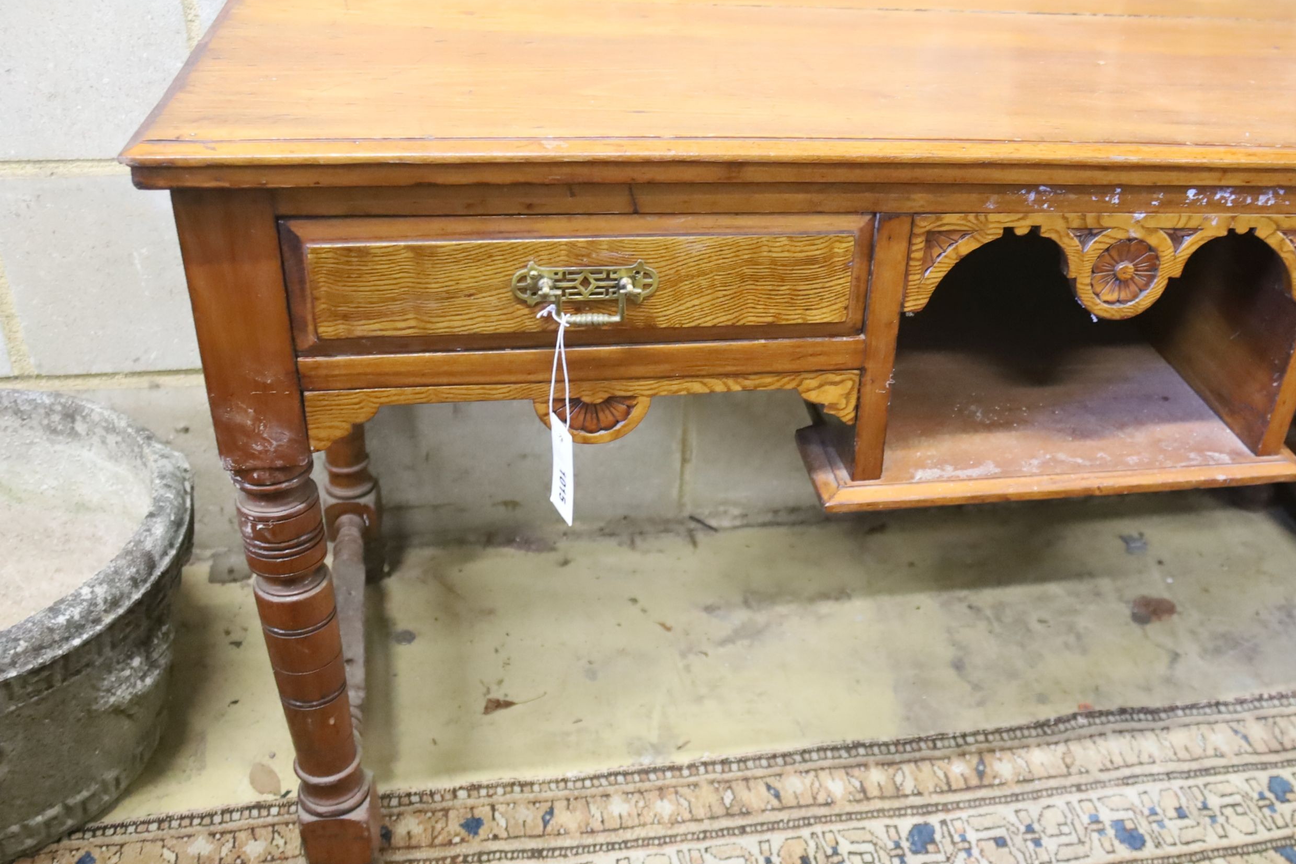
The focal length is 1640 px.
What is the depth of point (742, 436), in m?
1.948
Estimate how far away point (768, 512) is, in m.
2.031
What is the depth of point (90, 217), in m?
1.632
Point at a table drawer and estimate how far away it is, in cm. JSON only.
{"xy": [493, 253], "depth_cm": 117.9}
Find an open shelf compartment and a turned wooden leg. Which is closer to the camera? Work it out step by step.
Open shelf compartment: pixel (1067, 388), depth ≈ 153.9 cm
Turned wooden leg: pixel (311, 677), depth ≈ 134.5 cm
Compare the depths: 134.5 < 153.9
Answer: turned wooden leg
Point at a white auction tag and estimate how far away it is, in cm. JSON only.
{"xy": [559, 424], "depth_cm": 126.3}
